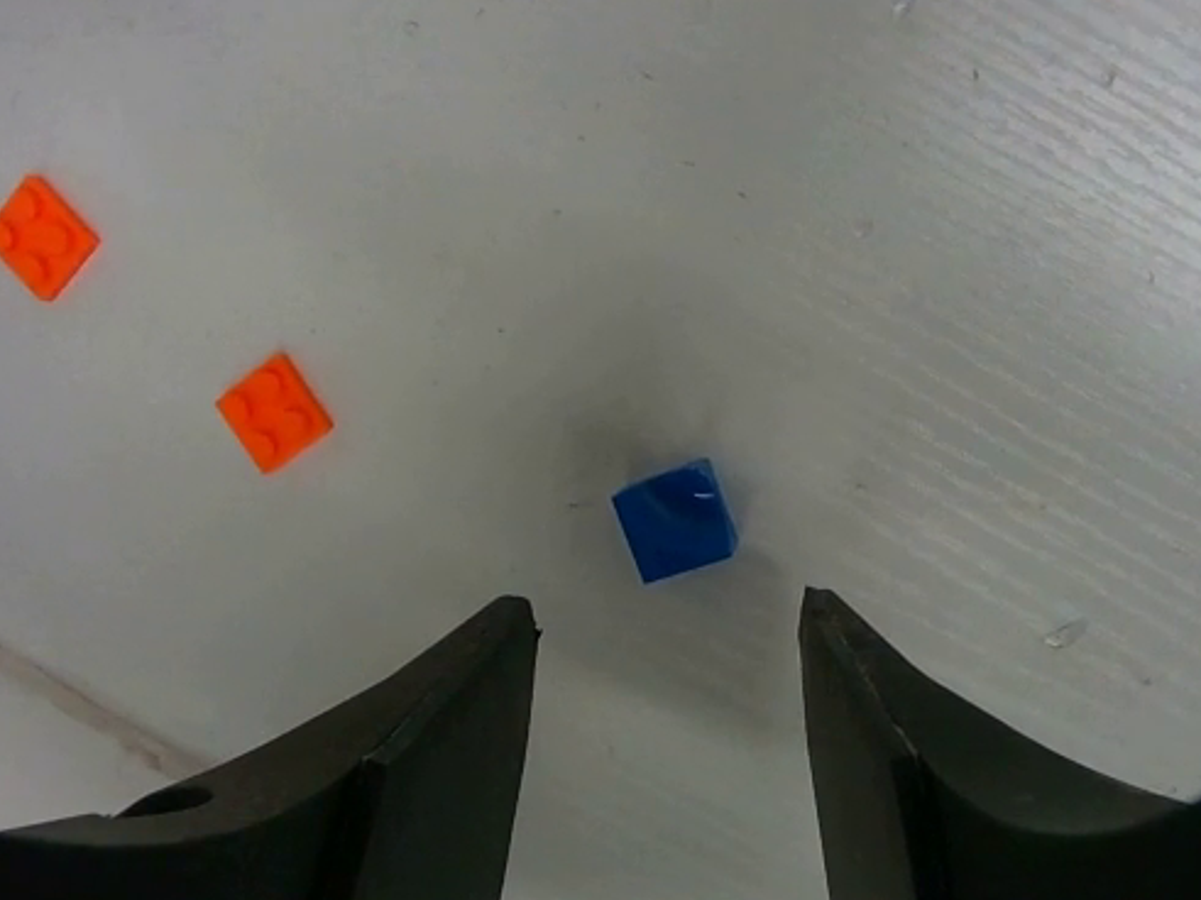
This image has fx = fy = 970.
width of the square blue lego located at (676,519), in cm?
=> roughly 1.7 cm
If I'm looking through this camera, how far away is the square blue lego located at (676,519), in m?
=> roughly 0.160 m
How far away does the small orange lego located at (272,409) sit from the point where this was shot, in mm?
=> roughly 174 mm
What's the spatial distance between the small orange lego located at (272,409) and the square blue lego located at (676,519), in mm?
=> roughly 77 mm
